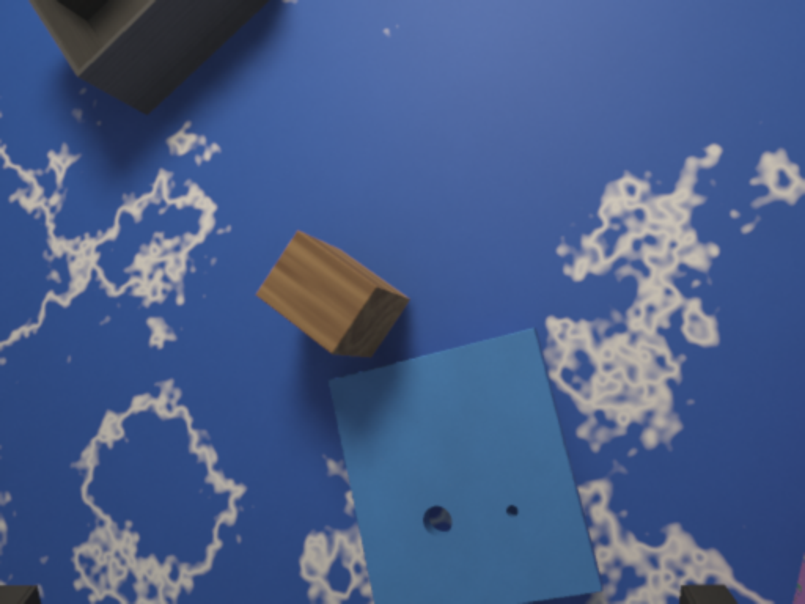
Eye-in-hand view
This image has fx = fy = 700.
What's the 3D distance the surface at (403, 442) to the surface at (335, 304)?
8 cm
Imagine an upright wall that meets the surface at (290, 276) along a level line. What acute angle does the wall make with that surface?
90 deg
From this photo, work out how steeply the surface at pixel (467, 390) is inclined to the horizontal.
0 deg
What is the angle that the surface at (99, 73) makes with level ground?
90 deg
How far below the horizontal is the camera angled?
72 deg
